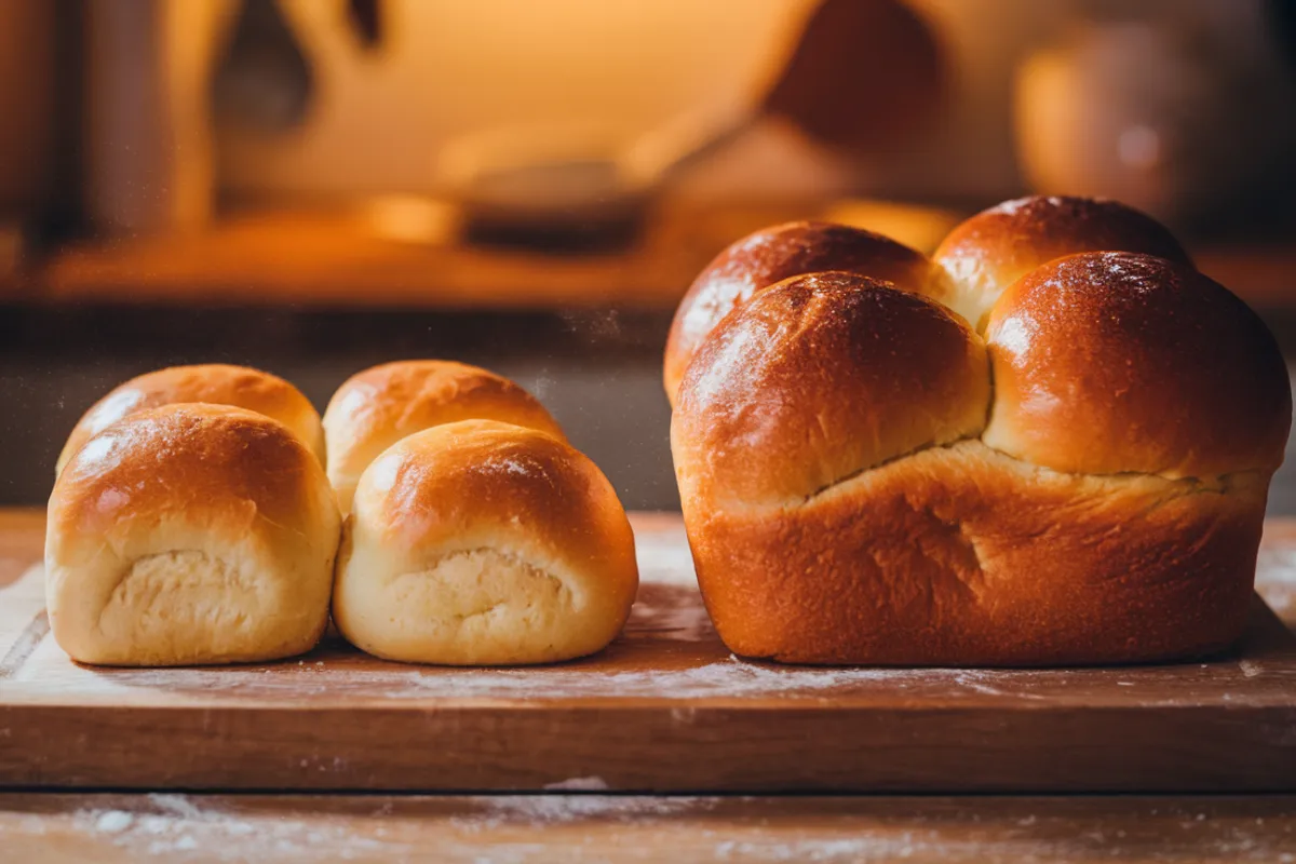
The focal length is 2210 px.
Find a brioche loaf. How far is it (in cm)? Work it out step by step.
Position in the image: (983, 453)
Edge pixels: (682, 494), (1288, 410)
Span in pixels = sqrt((1288 - 682)^2 + (494 - 410)^2) = 612 px
Real span ≈ 14.1 cm
Depth = focal length * real span / span in pixels = 2210 * 14.1 / 612 = 50.9 cm
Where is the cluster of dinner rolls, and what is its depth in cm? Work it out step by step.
Position in the image: (279, 543)
Edge pixels: (51, 517), (631, 538)
Span in pixels = sqrt((631 - 51)^2 + (538 - 517)^2) = 580 px
Real span ≈ 13.4 cm
Depth = focal length * real span / span in pixels = 2210 * 13.4 / 580 = 51.1 cm
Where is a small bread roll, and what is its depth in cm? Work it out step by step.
Position in the image: (484, 550)
Edge pixels: (338, 554), (634, 547)
Span in pixels = sqrt((634 - 338)^2 + (554 - 547)^2) = 296 px
Real span ≈ 6.8 cm
Depth = focal length * real span / span in pixels = 2210 * 6.8 / 296 = 50.8 cm
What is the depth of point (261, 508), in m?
0.505
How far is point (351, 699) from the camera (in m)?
0.482
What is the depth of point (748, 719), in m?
0.476
